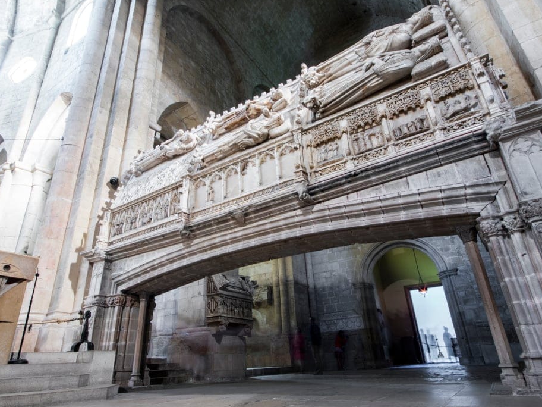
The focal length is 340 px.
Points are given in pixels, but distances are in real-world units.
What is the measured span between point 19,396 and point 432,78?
666 cm

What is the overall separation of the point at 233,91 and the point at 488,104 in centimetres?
1363

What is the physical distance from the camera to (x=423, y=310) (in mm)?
16148

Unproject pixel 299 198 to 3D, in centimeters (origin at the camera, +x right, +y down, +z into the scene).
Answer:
(45, -8, 535)

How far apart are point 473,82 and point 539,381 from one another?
3649 millimetres

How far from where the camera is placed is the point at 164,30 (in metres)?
13.0

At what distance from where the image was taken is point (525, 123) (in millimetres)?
3894

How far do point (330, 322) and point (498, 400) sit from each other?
9798 millimetres

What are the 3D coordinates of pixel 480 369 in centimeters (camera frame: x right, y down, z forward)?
(447, 354, 743)

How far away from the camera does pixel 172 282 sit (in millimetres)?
7250

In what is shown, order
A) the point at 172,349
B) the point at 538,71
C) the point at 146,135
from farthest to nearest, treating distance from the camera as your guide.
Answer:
the point at 146,135
the point at 172,349
the point at 538,71

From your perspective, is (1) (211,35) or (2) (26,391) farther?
(1) (211,35)

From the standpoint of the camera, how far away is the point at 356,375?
7.57 meters

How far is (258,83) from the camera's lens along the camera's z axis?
687 inches

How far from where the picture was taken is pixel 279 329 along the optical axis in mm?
11048

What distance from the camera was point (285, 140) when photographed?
6289 millimetres

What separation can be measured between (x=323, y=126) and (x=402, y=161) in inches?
68.4

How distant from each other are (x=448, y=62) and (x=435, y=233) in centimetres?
276

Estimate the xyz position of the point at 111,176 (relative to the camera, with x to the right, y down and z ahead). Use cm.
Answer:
(-445, -76, 937)

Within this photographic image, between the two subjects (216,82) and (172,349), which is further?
(216,82)

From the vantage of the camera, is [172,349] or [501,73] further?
[172,349]

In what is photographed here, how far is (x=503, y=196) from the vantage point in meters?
3.95

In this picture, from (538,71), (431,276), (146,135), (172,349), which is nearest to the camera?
(538,71)
